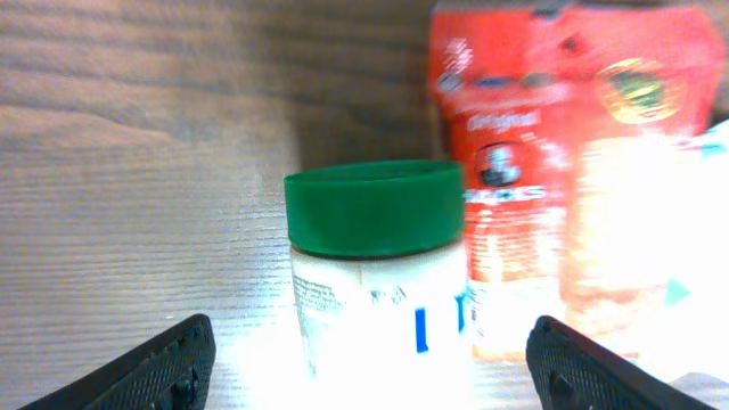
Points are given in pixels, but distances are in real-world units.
Please estimate how far the spot at pixel (422,137) lies from the spot at pixel (560,238).
approx. 2.9 inches

Please estimate how far the spot at pixel (562,84) lies from the spot at pixel (630,255).
approx. 3.1 inches

Please estimate how far the spot at pixel (643,273) lies from the spot at pixel (89,346).
approx. 10.2 inches

Please tell me the depth of the spot at pixel (562,84) as seen from the camera.
approx. 5.5 inches

